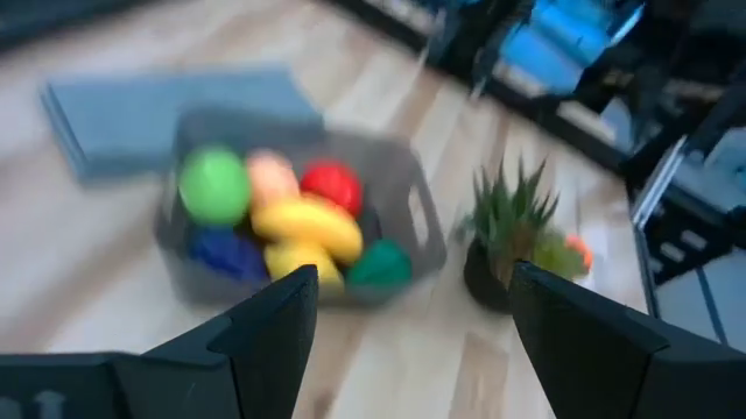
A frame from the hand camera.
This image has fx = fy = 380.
Sweeping left in the camera image, does the gripper travel away from or toward the green fruit near 213,179? Answer: toward
To open up the sideways distance to the yellow banana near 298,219, should the arm shift left or right as seen by the wrist camera? Answer: right
